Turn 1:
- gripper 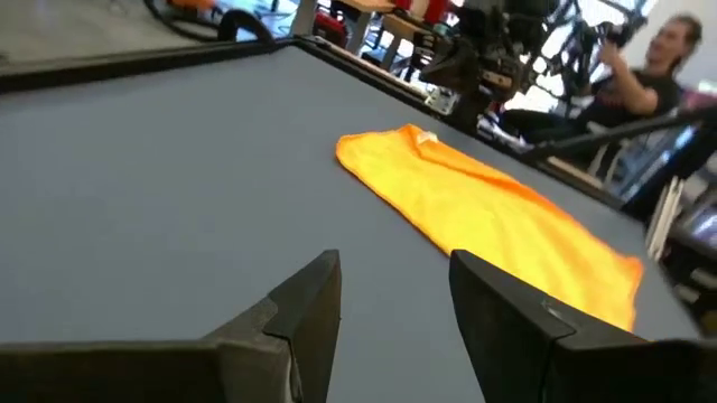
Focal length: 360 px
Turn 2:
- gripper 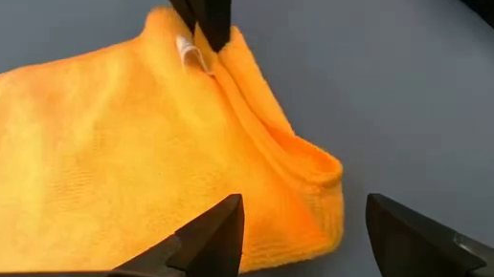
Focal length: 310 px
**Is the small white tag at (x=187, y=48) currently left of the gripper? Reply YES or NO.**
YES.

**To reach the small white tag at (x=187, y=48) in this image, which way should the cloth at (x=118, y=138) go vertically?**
up

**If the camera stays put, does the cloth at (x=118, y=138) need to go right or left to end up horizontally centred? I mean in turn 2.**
right

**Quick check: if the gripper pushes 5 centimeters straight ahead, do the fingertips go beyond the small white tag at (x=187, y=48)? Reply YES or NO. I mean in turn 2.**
NO.

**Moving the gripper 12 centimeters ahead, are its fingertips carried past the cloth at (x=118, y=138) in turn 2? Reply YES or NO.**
YES.

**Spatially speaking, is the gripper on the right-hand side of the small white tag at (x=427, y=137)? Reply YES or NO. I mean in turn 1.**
NO.

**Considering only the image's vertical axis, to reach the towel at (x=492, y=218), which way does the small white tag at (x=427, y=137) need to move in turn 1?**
down

